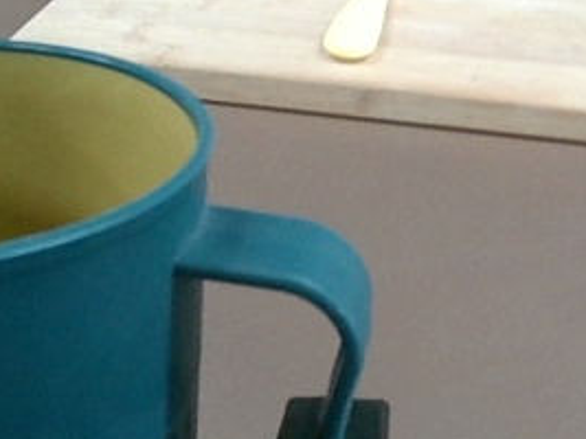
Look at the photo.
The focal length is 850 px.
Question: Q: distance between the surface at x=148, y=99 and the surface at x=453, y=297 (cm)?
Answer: 16 centimetres

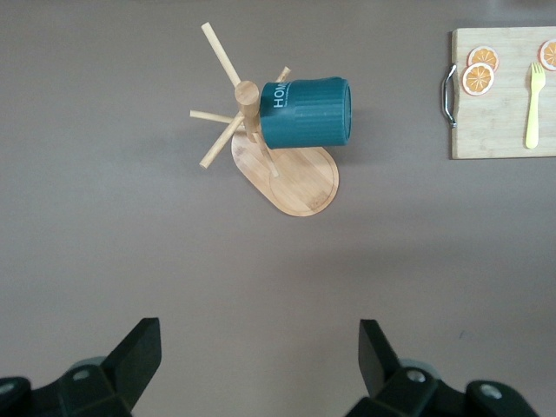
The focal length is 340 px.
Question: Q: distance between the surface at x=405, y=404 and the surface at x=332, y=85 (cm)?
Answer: 34 centimetres

